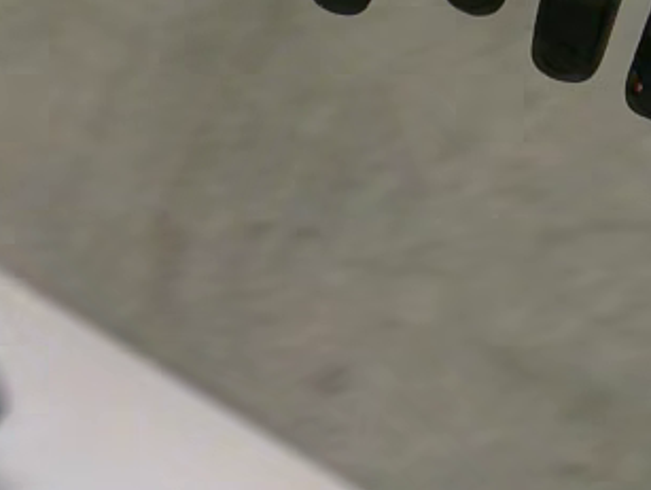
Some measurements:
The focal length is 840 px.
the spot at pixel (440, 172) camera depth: 26.1 inches.
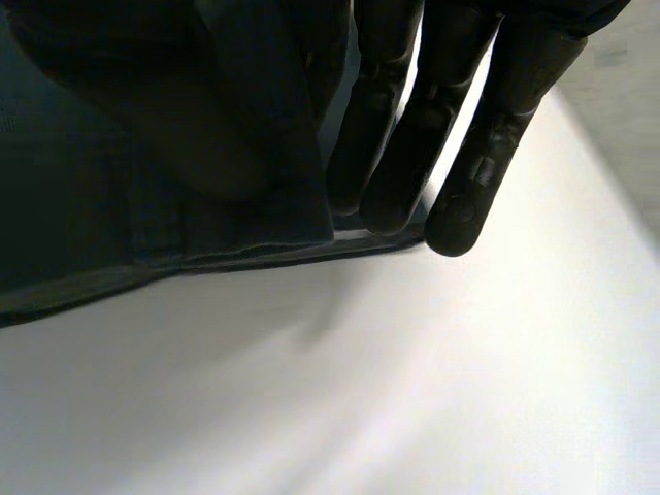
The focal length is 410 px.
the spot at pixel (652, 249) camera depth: 21.0 inches.
